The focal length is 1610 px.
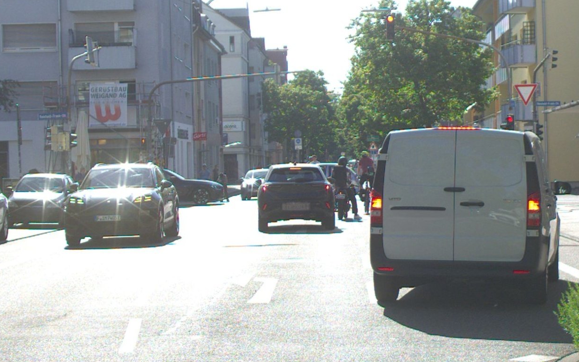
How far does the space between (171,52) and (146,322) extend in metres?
63.5

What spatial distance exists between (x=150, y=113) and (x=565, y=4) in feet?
68.4

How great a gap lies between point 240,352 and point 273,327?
2.08 m

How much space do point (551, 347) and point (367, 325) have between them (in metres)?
2.25

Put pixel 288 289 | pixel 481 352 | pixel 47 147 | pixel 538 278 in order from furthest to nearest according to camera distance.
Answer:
pixel 47 147 → pixel 288 289 → pixel 538 278 → pixel 481 352

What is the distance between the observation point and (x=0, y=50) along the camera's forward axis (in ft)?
262

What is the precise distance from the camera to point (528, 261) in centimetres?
1625

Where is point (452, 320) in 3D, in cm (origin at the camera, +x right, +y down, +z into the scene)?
(163, 138, 1601)

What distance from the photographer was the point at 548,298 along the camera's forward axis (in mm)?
16882

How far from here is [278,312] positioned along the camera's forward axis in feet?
55.7

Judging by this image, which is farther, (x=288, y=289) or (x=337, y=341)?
(x=288, y=289)

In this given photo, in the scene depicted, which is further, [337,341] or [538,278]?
[538,278]

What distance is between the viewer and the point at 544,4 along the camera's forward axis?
78.8 metres

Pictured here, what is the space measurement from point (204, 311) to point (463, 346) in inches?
156

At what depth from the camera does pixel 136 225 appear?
107 feet

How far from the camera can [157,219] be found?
32.4 m

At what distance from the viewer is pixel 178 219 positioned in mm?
33239

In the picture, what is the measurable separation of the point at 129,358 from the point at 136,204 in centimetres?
1967

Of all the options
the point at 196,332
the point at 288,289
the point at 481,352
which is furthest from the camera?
the point at 288,289

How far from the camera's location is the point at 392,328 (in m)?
15.3

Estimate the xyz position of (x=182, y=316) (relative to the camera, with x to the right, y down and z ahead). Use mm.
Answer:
(-1108, 1390, 16683)

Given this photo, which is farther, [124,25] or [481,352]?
[124,25]

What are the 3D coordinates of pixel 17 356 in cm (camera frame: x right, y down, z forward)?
(-226, 145, 1347)
